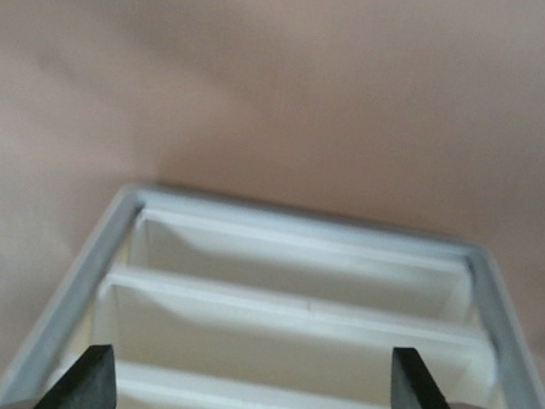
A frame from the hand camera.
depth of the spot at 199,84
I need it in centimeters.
31.9 centimeters
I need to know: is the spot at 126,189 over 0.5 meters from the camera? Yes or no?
no
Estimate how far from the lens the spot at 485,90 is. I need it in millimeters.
290 millimeters
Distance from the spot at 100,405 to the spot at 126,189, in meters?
0.239 meters
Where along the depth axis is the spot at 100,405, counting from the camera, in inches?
5.6 inches
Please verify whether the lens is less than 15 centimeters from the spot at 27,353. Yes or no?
no
